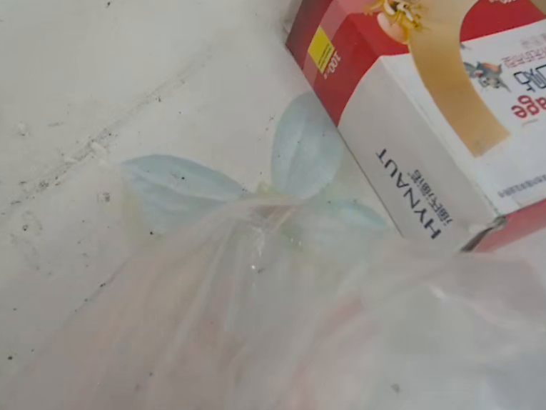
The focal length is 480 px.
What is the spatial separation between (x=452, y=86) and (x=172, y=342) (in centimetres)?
14.7

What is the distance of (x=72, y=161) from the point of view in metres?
0.193

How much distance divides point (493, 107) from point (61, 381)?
18.9cm

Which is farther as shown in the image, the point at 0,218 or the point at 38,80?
the point at 38,80

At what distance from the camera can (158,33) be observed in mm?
240

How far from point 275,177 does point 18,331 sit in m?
0.114

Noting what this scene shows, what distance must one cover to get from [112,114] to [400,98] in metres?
0.124

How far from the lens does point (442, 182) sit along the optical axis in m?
0.187

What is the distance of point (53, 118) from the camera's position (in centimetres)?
20.1

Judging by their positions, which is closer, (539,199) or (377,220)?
(539,199)

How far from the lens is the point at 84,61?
0.722 ft

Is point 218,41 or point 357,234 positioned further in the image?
point 218,41

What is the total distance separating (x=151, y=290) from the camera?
0.175 m

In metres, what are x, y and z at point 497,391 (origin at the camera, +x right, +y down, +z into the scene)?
(0.081, 0.063, 0.189)

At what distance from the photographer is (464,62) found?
21.4 centimetres

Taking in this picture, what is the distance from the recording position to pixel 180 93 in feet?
0.734

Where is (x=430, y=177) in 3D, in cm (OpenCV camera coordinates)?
(5.9, -1.1, 19.1)

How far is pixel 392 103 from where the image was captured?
199 millimetres

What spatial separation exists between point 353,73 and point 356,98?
0.035 feet

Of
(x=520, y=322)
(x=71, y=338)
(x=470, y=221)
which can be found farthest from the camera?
(x=520, y=322)

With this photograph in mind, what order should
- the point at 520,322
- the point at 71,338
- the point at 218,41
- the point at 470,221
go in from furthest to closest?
the point at 218,41, the point at 520,322, the point at 470,221, the point at 71,338

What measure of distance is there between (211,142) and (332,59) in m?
0.067

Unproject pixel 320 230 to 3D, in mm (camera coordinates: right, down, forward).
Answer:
(19, 9, 205)
